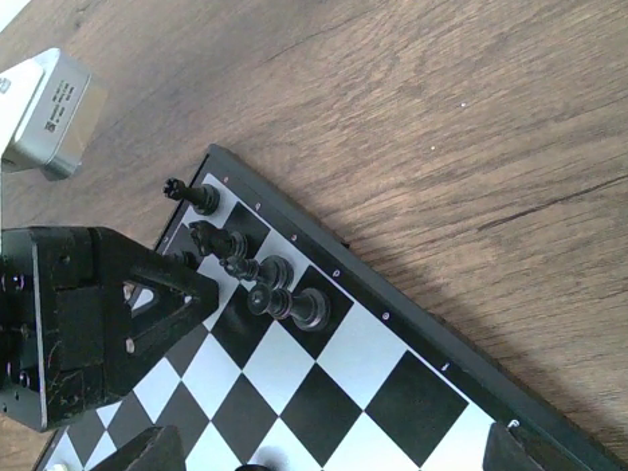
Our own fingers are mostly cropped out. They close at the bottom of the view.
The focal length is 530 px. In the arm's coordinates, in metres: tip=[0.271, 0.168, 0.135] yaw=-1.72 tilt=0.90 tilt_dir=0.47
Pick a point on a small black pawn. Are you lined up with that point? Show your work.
Small black pawn: pixel (203, 197)
Going straight down, the gripper lands at: (528, 434)
Gap right in the image ≈ -0.151 m
Gap up in the image ≈ 0.117 m
Image right, in the arm's axes = (cos(yaw), sin(yaw)) = (cos(-1.72), sin(-1.72)) = (-0.149, -0.989)
Image up, in the arm's axes = (-sin(yaw), cos(yaw)) = (0.989, -0.149)
Move = gap right × image right + gap up × image up = -0.151 × (-0.149, -0.989) + 0.117 × (0.989, -0.149) = (0.138, 0.132) m
Goal = tip + move = (0.271, 0.168) + (0.138, 0.132) = (0.409, 0.300) m
Length of the move = √(0.138² + 0.132²) = 0.191 m
Lined up (within 0.02 m)? 0.191 ≥ 0.02, so no
